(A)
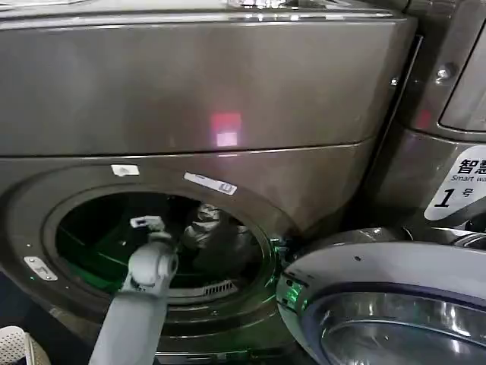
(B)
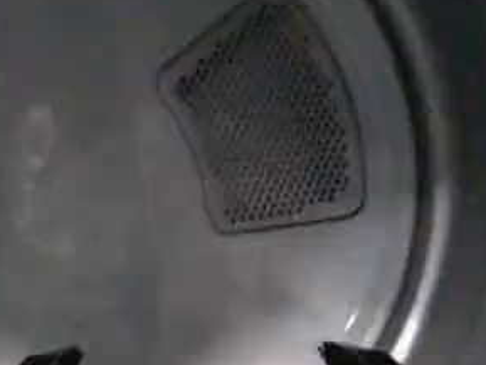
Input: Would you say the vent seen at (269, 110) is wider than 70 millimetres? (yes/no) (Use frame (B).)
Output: Yes
